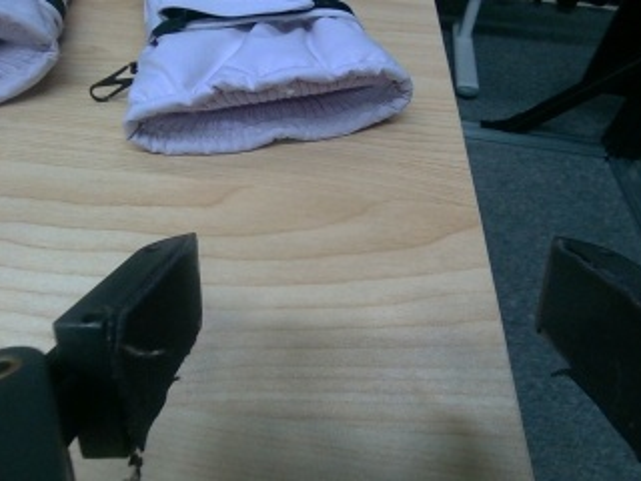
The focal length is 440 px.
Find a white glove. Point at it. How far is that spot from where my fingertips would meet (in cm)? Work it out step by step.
Where the fingertips would meet: at (360, 265), depth: about 11.2 cm
White glove: at (257, 75), depth: about 16.7 cm
Ahead = object depth - fingertip depth = 16.7 - 11.2 = 5.5 cm
Right of the fingertips: about -3.5 cm
Down from the fingertips: about -7.0 cm
Distance = sqrt(ahead^2 + right^2 + down^2) = sqrt(5.5^2 + (-3.5)^2 + (-7.0)^2) = 9.6 cm
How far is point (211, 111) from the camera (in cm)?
17.1
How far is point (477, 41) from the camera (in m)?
1.643
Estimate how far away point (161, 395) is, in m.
0.076
